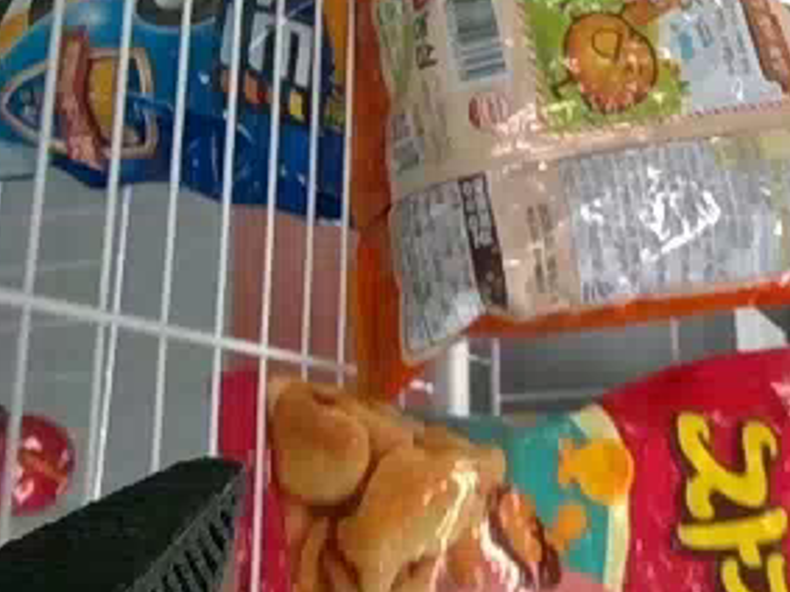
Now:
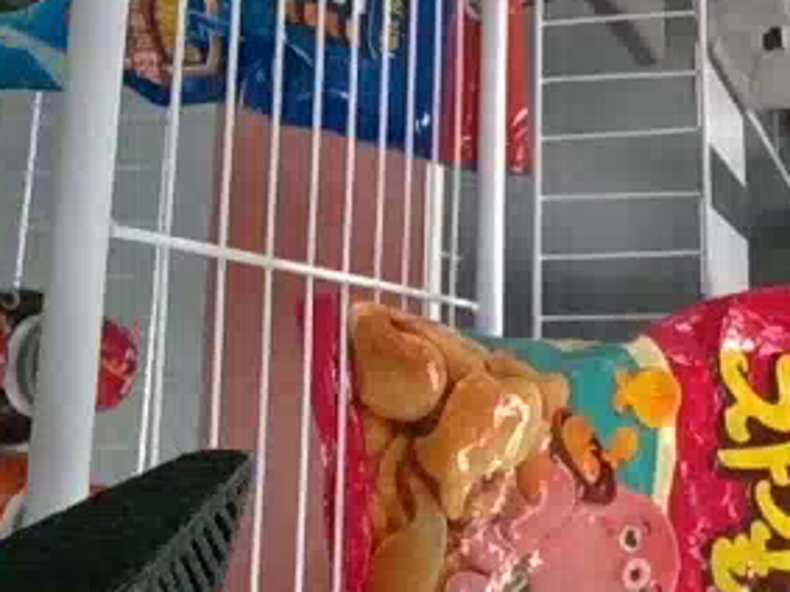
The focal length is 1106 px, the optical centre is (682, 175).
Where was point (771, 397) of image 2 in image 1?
[737, 468]
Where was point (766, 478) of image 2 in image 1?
[734, 559]
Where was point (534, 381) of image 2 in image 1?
[468, 454]
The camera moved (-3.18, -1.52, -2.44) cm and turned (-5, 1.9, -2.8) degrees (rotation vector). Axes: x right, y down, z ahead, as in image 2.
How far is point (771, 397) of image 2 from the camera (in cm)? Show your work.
In image 1: (737, 468)
Lens distortion: small
With the camera's turn undone = (737, 468) rotated by (5, -1.9, 2.8) degrees = (688, 368)
Parallax in x = 688 − 771 = -83 px
Pixels from centre = 688 − 682 = 6 px
Depth = (focal length × move right − pixels from centre × move ahead) / parallax = (1106 × (-3.18) − 6 × (-2.44)) / (-83) = (-3517.08 − (-14.64)) / (-83) = -3502.44 / (-83) = 42.2 cm
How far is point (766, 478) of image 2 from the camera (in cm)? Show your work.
In image 1: (734, 559)
Lens distortion: small
With the camera's turn undone = (734, 559) rotated by (5, -1.9, 2.8) degrees = (680, 455)
Parallax in x = 680 − 766 = -86 px
Pixels from centre = 680 − 682 = -2 px
Depth = (focal length × move right − pixels from centre × move ahead) / parallax = (1106 × (-3.18) − (-2) × (-2.44)) / (-86) = (-3517.08 − 4.88) / (-86) = -3521.96 / (-86) = 41.0 cm
